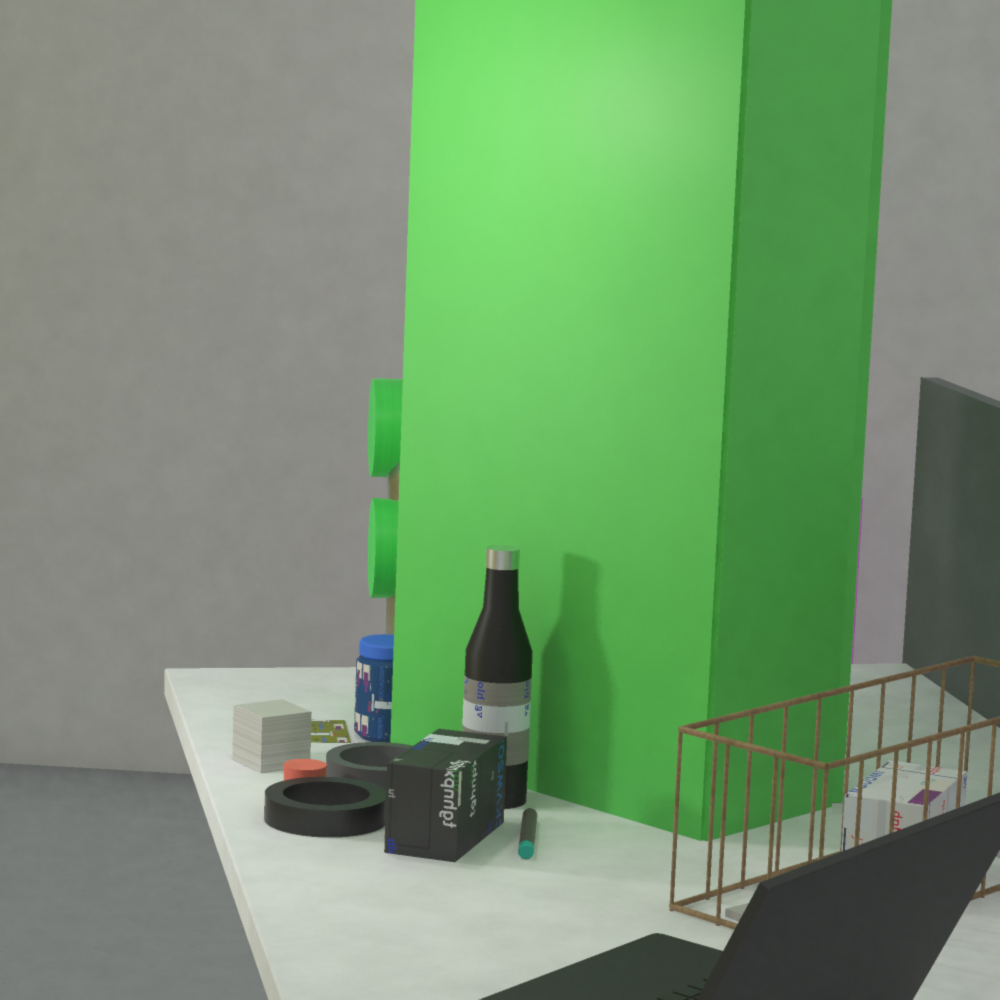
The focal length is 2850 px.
the card at [329, 731] to pixel [477, 234] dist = 0.53 m
camera-to-pixel [374, 618] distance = 5.95 m
the marker at [527, 833] depth value = 2.41 m
depth to the box at [445, 794] = 2.36 m
the card at [329, 731] camera depth = 2.77 m
camera depth of pixel [477, 234] = 2.58 m
